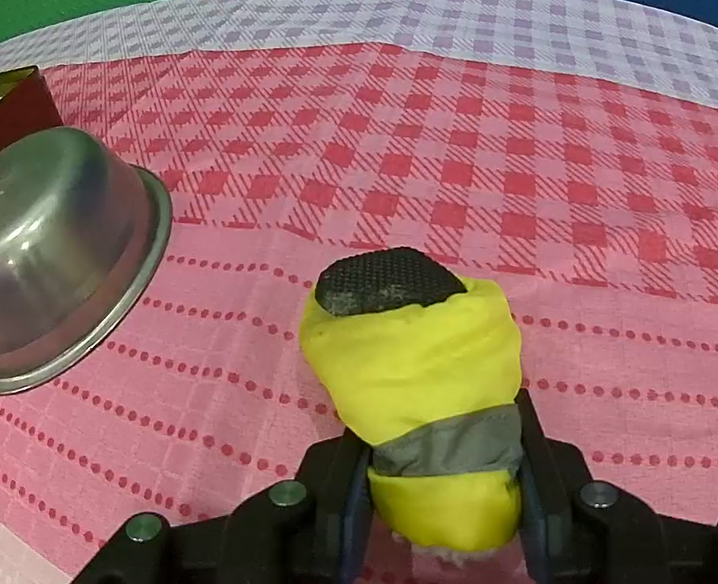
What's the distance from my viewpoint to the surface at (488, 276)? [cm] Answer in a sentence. The distance from the camera to the surface at (488, 276) comes out to 15 centimeters.
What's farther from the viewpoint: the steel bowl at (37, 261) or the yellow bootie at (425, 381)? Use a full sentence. Between the steel bowl at (37, 261) and the yellow bootie at (425, 381), the one lying at greater depth is the steel bowl.
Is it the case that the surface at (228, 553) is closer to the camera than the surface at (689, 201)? yep
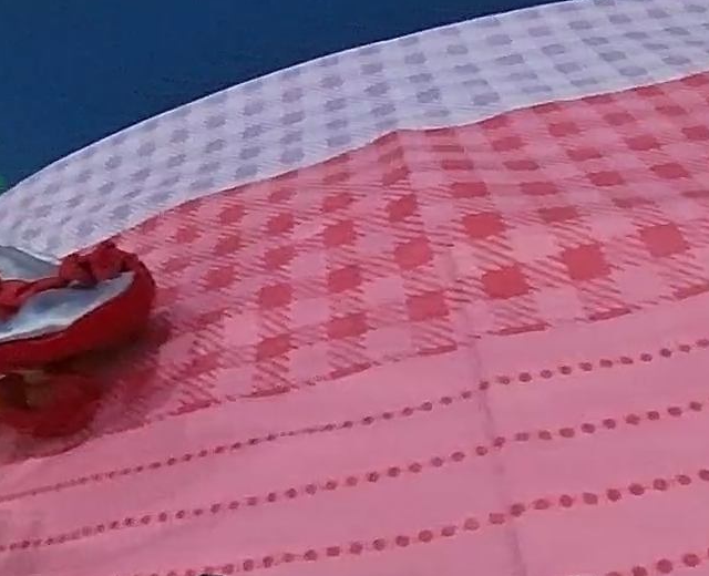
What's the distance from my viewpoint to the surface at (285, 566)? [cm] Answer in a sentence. The distance from the camera to the surface at (285, 566) comes out to 15 centimeters.
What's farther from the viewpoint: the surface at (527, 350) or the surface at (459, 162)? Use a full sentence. Between the surface at (527, 350) and the surface at (459, 162), the one lying at greater depth is the surface at (459, 162).
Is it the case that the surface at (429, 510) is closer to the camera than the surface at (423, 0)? yep
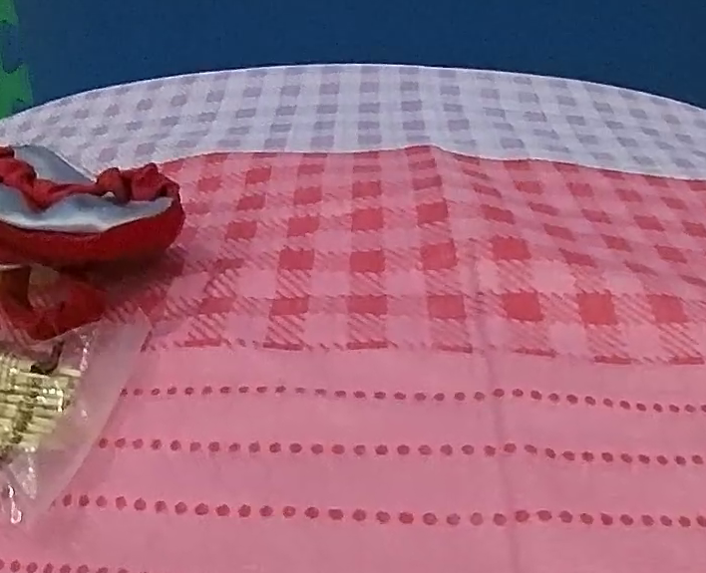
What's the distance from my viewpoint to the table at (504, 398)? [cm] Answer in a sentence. The distance from the camera to the table at (504, 398) comes out to 17 centimeters.
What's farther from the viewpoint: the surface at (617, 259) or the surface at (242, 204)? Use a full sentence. Between the surface at (617, 259) and the surface at (242, 204), the one lying at greater depth is the surface at (242, 204).
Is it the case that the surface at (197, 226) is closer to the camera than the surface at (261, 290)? nope
